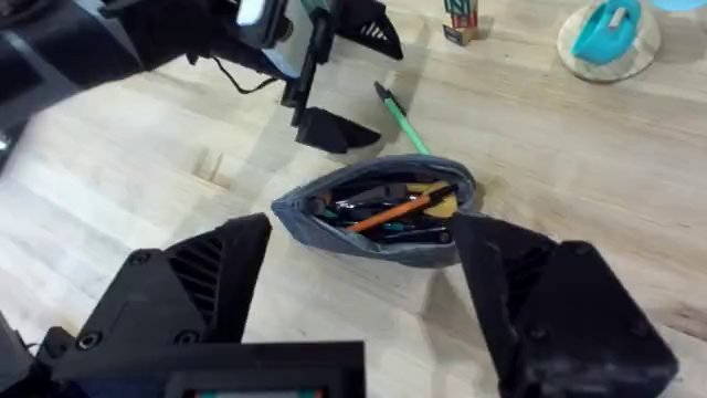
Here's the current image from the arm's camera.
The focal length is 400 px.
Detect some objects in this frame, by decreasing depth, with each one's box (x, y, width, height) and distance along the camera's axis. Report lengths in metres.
green pen: [374, 82, 57, 73], 0.521 m
orange pen: [347, 186, 109, 46], 0.437 m
round wooden coaster: [557, 2, 104, 81], 0.434 m
gray pencil pouch: [272, 155, 204, 113], 0.428 m
light blue plastic object: [572, 0, 69, 65], 0.383 m

